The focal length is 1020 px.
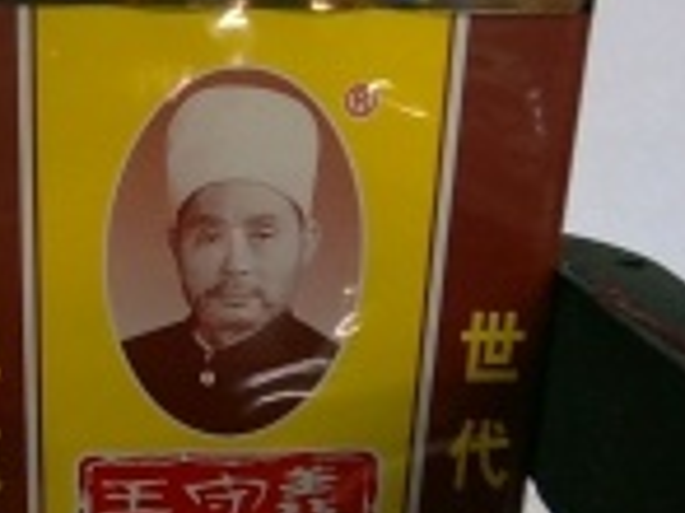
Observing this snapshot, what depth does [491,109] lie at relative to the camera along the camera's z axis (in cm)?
8.6

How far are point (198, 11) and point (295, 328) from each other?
2.7 centimetres

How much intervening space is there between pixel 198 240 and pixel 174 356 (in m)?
0.010

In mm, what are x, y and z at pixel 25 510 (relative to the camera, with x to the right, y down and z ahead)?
(-27, 22, 84)

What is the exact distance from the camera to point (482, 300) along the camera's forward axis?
90mm

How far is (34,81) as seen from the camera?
0.253 feet

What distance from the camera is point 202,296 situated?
8.4cm

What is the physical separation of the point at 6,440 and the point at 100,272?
0.055ft

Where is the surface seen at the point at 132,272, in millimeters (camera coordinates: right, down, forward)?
(-17, 1, 82)

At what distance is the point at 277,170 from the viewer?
0.083 m

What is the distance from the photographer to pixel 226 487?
88 mm

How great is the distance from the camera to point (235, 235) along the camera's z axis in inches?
3.27

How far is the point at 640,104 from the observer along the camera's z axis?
0.994ft

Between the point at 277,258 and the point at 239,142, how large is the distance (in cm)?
1.0

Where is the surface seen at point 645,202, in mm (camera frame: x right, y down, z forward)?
(74, -14, 277)

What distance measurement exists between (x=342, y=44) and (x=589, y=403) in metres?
0.036

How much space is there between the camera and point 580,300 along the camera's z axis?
0.090m
